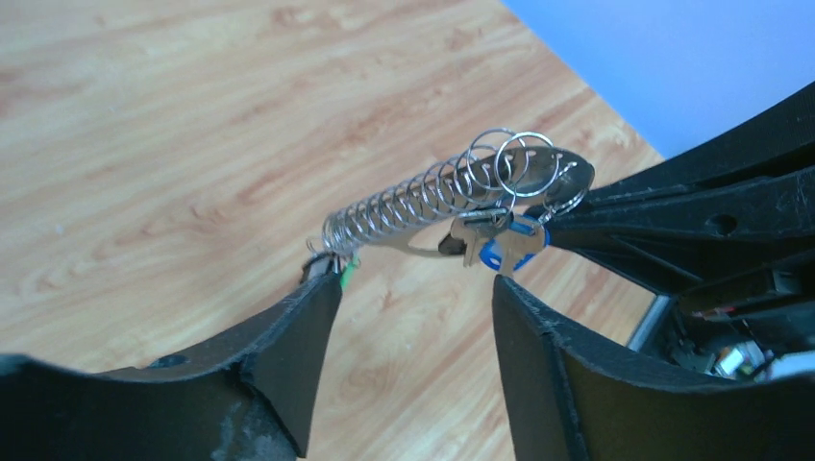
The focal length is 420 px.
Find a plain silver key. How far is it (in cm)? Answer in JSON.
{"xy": [522, 240], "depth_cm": 18.0}
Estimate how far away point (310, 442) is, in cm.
31.1
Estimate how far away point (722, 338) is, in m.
0.438
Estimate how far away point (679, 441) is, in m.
0.051
